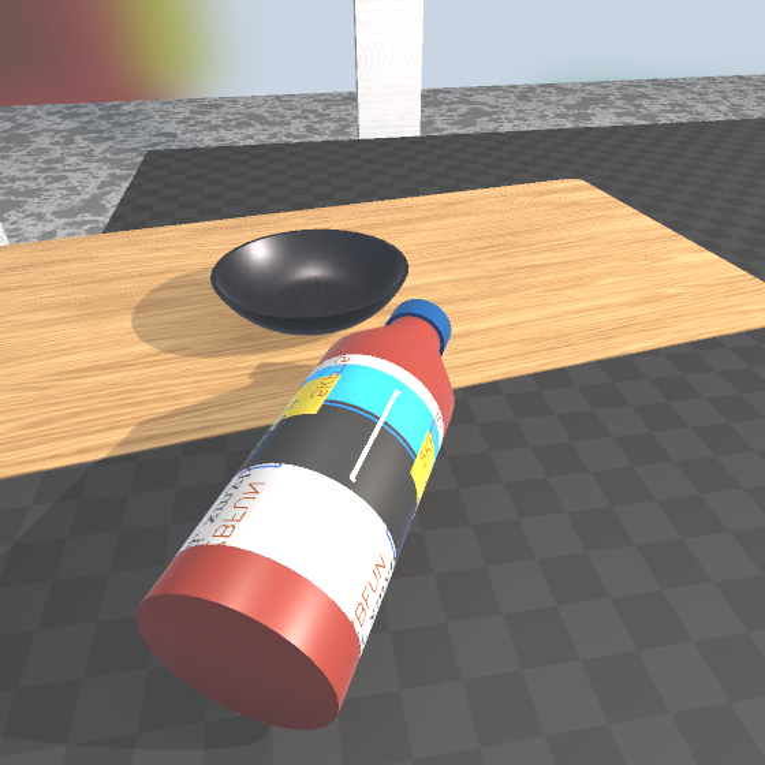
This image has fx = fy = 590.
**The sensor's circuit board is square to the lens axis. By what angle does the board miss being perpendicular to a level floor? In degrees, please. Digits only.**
37

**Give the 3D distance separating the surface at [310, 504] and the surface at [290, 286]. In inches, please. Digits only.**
9

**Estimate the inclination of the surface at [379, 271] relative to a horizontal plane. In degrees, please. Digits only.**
49

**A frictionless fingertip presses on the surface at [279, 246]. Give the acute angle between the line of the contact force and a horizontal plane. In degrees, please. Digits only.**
31

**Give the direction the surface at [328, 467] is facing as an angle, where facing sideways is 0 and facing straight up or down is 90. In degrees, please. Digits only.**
74

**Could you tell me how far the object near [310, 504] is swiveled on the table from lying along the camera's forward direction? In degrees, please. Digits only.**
19

